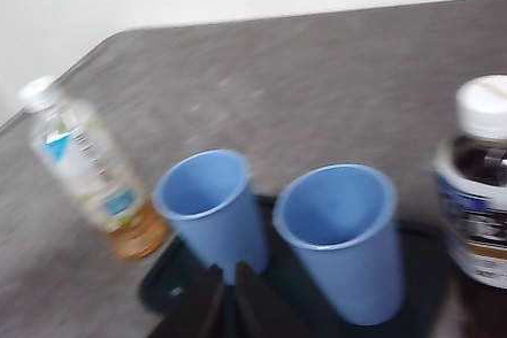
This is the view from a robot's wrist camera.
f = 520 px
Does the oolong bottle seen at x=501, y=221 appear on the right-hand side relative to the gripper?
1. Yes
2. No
1. Yes
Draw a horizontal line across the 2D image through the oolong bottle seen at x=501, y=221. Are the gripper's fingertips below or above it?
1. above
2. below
2. below
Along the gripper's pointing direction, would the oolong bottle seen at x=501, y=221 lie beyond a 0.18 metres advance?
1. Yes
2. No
2. No
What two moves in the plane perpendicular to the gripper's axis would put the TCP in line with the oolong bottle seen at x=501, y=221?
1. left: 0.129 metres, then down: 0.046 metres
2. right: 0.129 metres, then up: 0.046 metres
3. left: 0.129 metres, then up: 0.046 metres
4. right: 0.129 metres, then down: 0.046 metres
4. right: 0.129 metres, then down: 0.046 metres
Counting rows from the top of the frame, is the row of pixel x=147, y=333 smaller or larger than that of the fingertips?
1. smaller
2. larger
2. larger
